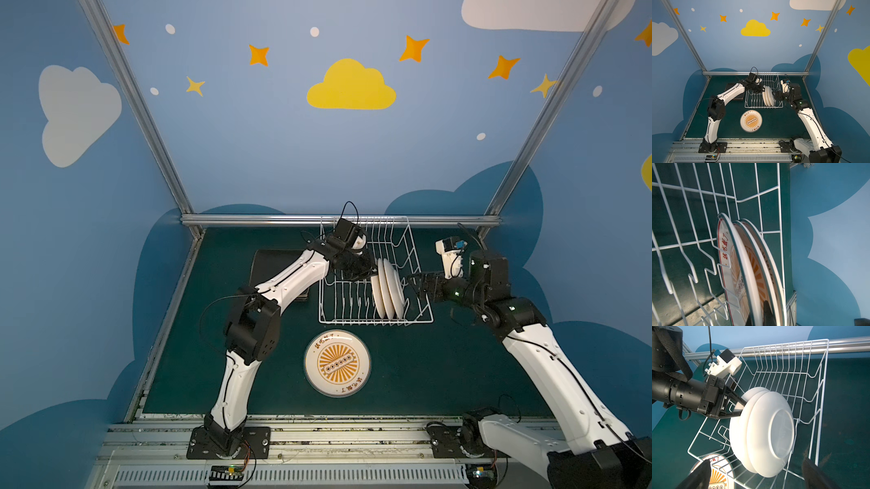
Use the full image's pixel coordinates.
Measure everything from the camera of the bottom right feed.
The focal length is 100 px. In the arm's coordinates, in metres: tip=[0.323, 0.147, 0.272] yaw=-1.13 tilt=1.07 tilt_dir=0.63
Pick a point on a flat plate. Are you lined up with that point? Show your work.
Flat plate: at (717, 479)
Where the gripper would land if it went straight down: (781, 474)
Offset right in the image ≈ -0.214 m
Offset up in the image ≈ -0.014 m
Image right, in the arm's axes = (cos(yaw), sin(yaw)) = (cos(-1.13), sin(-1.13)) = (0.427, -0.904)
Image up, in the arm's axes = (-sin(yaw), cos(yaw)) = (0.904, 0.427)
Move = offset right × image right + offset up × image up = -0.214 × (0.427, -0.904) + (-0.014) × (0.904, 0.427) = (-0.104, 0.187) m
Goal = tip + move = (0.323, 0.147) + (-0.104, 0.187) = (0.219, 0.334) m
Distance to move = √((-0.104)² + 0.187²) = 0.214 m
Lined up (within 0.02 m)? 0.214 ≥ 0.02, so no
